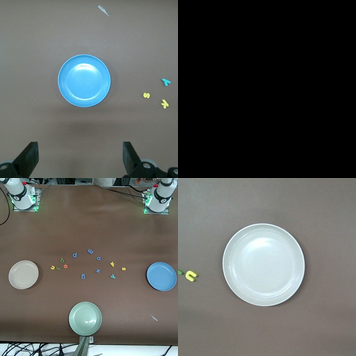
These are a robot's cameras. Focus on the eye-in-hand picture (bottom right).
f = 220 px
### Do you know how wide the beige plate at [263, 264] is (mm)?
203 millimetres

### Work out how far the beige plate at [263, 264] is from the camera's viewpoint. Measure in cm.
55.4 centimetres

